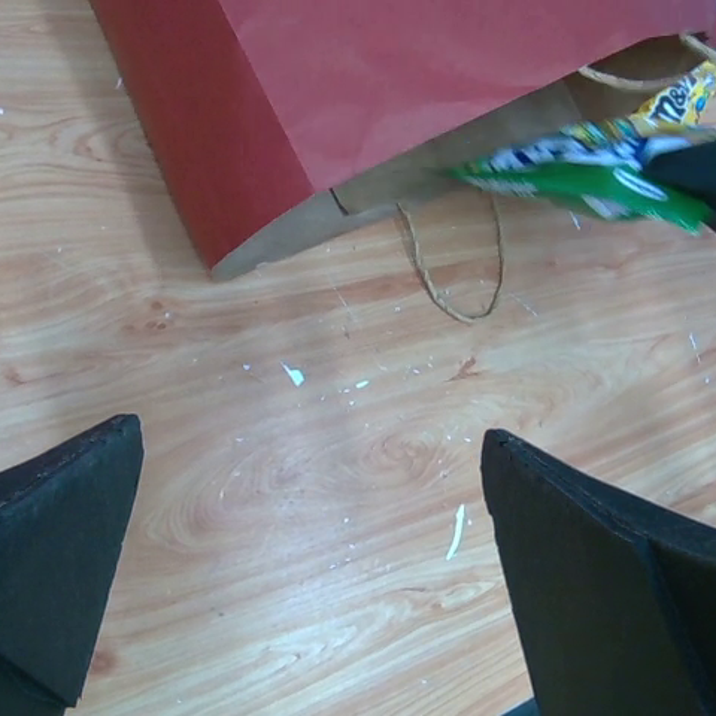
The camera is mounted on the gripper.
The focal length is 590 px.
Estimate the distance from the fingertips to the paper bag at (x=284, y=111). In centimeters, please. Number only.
13.7
